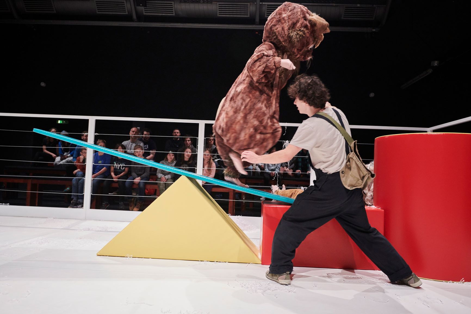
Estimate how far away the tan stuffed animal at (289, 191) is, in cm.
204.3
